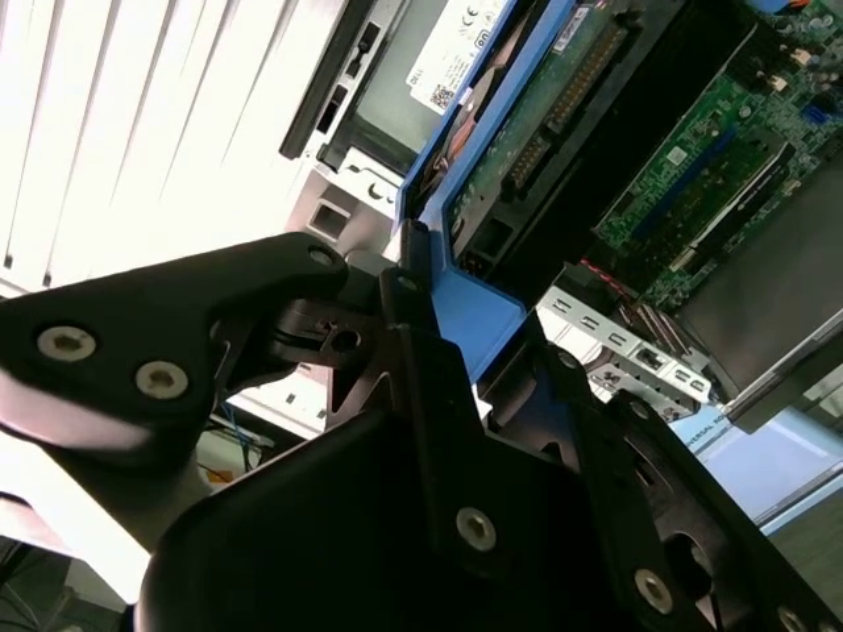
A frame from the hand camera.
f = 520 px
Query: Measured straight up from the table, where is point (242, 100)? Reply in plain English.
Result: It's 0.0 cm up.
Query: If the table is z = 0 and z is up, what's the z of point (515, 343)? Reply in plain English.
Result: Its height is 33.1 cm.
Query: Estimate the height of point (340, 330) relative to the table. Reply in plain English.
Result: It's 35.8 cm up.
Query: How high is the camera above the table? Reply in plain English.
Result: The camera is at 45.0 cm.
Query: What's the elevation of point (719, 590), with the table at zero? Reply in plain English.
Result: It's 38.9 cm up.
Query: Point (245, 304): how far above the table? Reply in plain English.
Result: Its height is 37.4 cm.
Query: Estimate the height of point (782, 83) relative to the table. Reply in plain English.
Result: It's 2.1 cm up.
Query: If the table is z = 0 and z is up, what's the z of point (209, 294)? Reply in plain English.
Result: It's 37.7 cm up.
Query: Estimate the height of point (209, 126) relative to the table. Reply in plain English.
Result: Its height is 0.0 cm.
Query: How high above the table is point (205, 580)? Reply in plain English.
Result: Its height is 41.9 cm.
